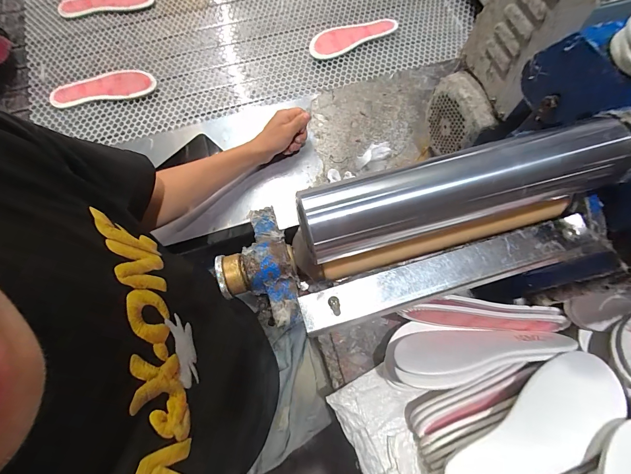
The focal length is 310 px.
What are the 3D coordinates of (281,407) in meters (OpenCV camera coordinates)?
(-0.059, 0.295, 0.536)

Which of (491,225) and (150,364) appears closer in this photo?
(150,364)

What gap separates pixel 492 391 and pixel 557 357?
0.09m

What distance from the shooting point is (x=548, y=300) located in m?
0.39

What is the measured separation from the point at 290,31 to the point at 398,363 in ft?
2.67

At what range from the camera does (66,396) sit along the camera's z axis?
17.8cm

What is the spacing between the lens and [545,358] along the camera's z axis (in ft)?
1.27

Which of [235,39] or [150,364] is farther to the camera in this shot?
[235,39]

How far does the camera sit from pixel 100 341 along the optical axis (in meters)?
0.20

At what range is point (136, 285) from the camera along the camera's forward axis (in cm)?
25.0

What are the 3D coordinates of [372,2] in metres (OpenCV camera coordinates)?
(0.159, -0.647, 0.856)

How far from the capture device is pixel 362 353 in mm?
487

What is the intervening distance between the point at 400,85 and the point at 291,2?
40.2cm

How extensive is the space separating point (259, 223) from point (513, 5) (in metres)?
0.41

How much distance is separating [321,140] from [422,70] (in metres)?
0.30

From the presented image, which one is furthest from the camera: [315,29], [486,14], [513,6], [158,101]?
[315,29]

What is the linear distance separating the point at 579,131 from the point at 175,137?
675 millimetres

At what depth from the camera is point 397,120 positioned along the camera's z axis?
0.66 metres

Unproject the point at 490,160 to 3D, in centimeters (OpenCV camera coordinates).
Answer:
(12.8, -5.6, 22.6)

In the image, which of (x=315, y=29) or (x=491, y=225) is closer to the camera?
(x=491, y=225)

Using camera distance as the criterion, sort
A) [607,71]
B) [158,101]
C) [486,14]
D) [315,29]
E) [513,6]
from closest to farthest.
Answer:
[607,71]
[513,6]
[486,14]
[158,101]
[315,29]

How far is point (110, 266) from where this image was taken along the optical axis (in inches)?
9.24

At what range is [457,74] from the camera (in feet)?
1.64
